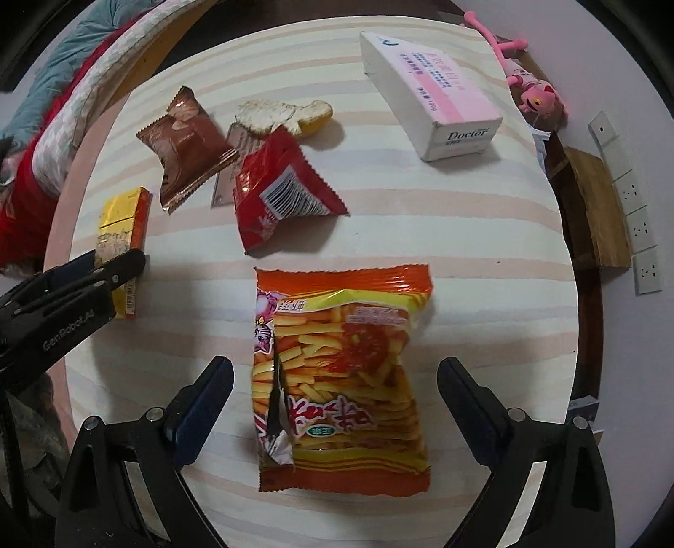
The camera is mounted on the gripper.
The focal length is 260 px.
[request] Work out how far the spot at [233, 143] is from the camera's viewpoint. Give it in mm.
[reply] 150
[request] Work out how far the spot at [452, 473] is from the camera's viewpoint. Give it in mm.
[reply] 109
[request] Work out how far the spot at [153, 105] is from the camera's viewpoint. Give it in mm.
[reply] 184
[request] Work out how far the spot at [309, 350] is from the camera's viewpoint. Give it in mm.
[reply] 109
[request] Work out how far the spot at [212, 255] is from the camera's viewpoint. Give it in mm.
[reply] 142
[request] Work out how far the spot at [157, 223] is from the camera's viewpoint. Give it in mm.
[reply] 153
